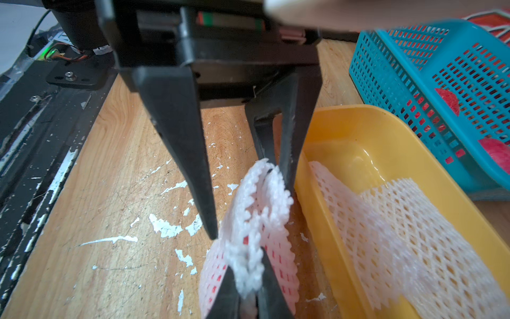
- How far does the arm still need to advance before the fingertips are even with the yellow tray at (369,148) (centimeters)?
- 19.3 centimeters.
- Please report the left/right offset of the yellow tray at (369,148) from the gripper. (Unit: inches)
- 7.3 inches to the right.
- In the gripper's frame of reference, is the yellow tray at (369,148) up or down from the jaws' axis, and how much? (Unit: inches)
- 1.1 inches down.
